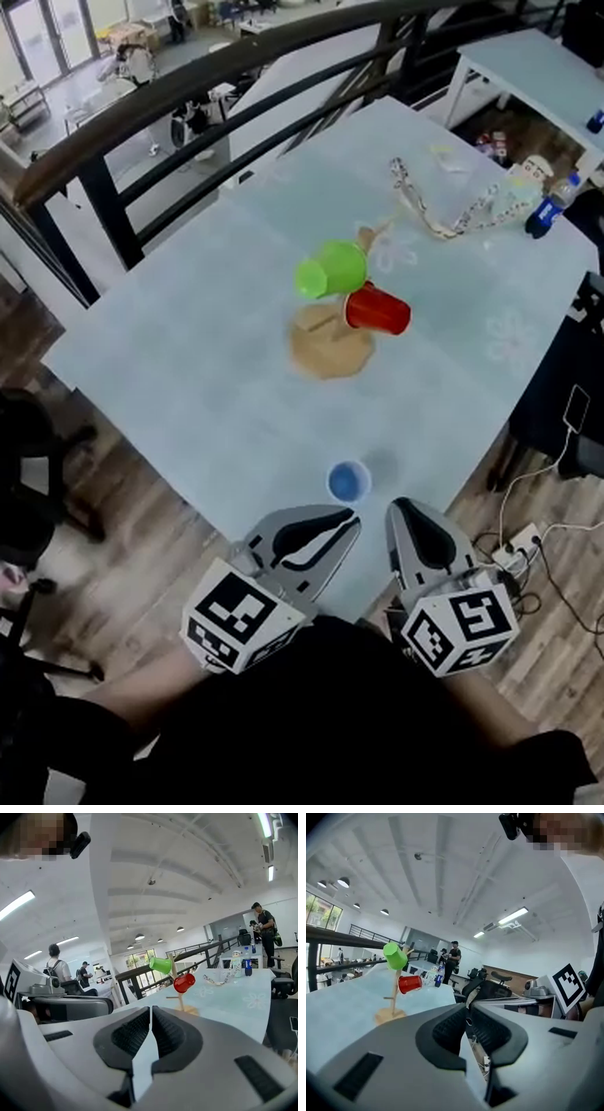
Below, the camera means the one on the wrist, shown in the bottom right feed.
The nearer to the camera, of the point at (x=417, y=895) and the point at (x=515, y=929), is the point at (x=515, y=929).
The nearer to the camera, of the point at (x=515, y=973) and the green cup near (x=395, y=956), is the green cup near (x=395, y=956).
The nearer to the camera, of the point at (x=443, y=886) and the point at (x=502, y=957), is the point at (x=443, y=886).
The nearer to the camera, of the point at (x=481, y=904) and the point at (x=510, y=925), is the point at (x=510, y=925).
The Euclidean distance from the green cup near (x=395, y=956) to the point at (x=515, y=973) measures 4.15 metres.
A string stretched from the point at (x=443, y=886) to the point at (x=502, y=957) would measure 4.46 metres.
